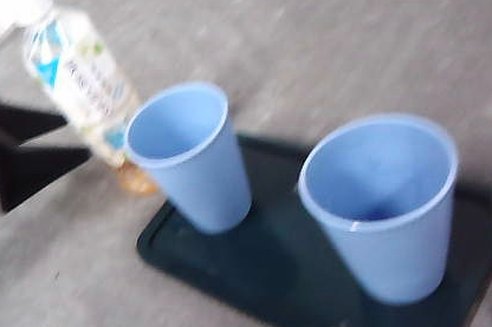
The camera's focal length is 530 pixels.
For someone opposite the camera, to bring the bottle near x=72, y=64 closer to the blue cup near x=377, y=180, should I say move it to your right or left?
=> left
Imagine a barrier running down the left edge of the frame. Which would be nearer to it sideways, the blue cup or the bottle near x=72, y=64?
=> the bottle
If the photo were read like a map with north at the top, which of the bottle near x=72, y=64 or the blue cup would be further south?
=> the blue cup
